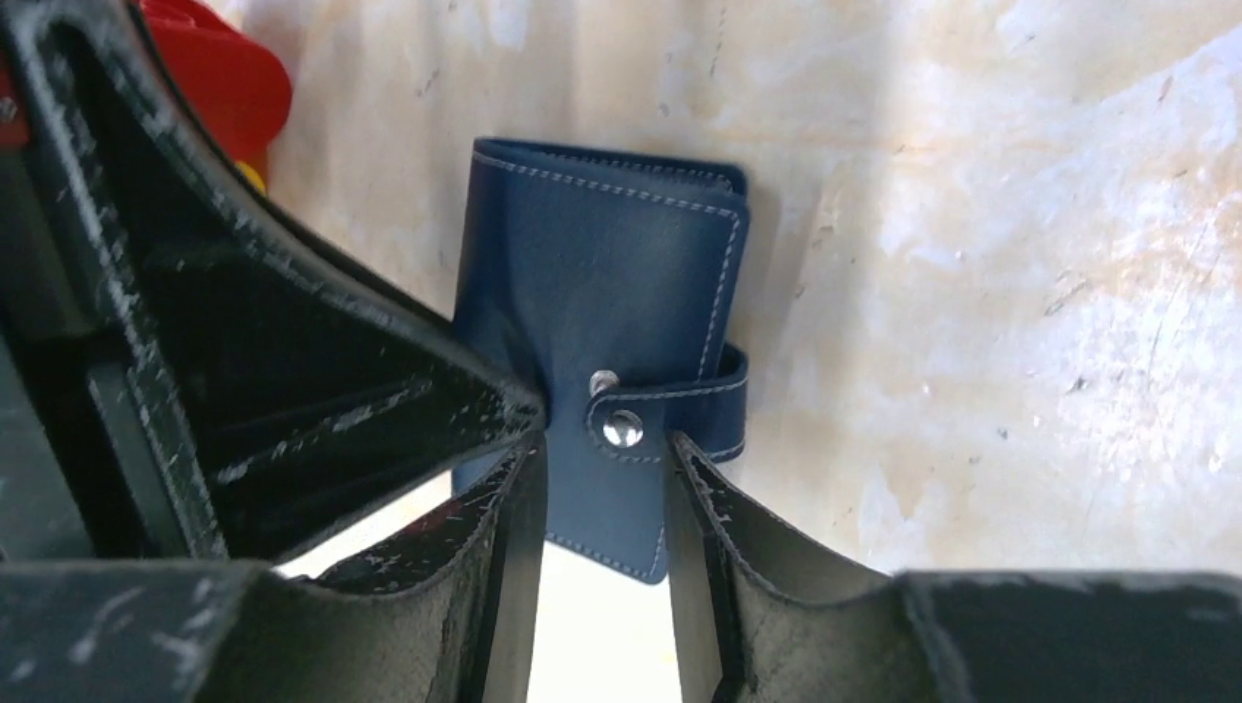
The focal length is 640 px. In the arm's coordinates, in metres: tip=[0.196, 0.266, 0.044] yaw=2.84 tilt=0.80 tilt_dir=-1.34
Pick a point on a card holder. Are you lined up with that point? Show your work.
Card holder: at (605, 230)
Spot straight below the gripper: (615, 436)
Offset right in the picture ≈ -0.002 m
Offset up in the picture ≈ 0.049 m
Picture right, in the arm's axes = (cos(yaw), sin(yaw)) = (cos(2.84), sin(2.84)) = (-0.955, 0.297)
Picture up, in the arm's axes = (-sin(yaw), cos(yaw)) = (-0.297, -0.955)
Move = offset right × picture right + offset up × picture up = -0.002 × (-0.955, 0.297) + 0.049 × (-0.297, -0.955) = (-0.013, -0.047) m
Goal = tip + move = (0.196, 0.266) + (-0.013, -0.047) = (0.183, 0.219) m
Length of the move = √((-0.013)² + (-0.047)²) = 0.049 m
Lined up (within 0.02 m)? 0.049 ≥ 0.02, so no
